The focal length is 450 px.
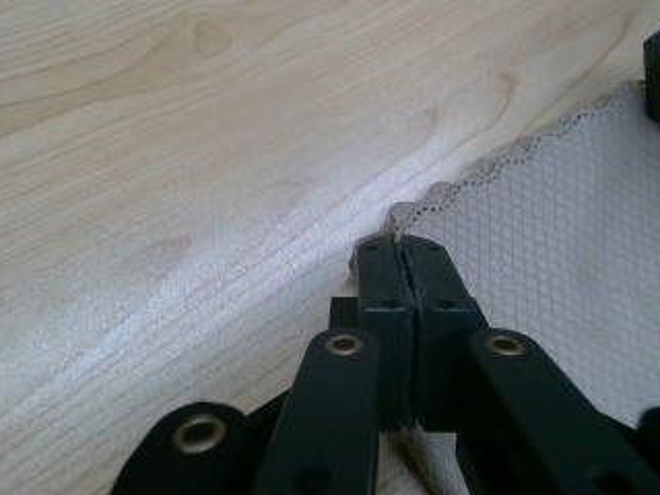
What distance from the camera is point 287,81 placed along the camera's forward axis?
0.454 feet

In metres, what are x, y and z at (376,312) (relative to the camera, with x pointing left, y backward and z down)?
(-0.008, -0.075, 0.011)

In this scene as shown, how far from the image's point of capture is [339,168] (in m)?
0.128

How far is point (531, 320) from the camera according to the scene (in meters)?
0.099

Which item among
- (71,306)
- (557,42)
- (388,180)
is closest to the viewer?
(71,306)

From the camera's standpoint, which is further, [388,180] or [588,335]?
[388,180]

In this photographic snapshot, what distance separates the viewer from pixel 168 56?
13.8cm

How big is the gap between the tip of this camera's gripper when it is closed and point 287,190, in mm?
37

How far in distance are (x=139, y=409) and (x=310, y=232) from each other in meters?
0.058

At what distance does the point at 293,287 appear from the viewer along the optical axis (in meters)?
0.114

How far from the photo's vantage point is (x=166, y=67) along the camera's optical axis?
13.7 centimetres

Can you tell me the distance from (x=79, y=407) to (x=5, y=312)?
0.029 metres

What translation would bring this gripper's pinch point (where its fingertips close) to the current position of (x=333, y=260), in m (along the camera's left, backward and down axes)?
(0.015, -0.004, -0.004)

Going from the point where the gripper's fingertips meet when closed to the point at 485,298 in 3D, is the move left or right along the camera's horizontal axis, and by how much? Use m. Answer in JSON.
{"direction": "right", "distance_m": 0.020}

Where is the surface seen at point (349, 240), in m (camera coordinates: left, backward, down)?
(-0.005, -0.120, -0.002)

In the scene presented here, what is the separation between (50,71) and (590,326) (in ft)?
0.524

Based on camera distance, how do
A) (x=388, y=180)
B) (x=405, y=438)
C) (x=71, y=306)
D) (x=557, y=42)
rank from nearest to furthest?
(x=405, y=438)
(x=71, y=306)
(x=388, y=180)
(x=557, y=42)

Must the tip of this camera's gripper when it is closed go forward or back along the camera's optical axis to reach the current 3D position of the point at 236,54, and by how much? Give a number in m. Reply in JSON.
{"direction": "forward", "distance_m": 0.028}

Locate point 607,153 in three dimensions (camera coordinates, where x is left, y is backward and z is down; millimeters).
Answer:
(-77, -120, -26)

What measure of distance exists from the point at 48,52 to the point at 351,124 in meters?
0.091

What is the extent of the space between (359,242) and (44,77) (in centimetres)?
10.4

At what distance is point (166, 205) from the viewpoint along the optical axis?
0.392 feet

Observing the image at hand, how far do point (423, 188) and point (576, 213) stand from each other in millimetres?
40

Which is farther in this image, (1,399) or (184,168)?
(184,168)

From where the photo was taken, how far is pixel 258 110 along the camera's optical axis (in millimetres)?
133

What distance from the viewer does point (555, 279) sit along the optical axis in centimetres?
10.2

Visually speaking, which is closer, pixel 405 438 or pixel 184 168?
pixel 405 438
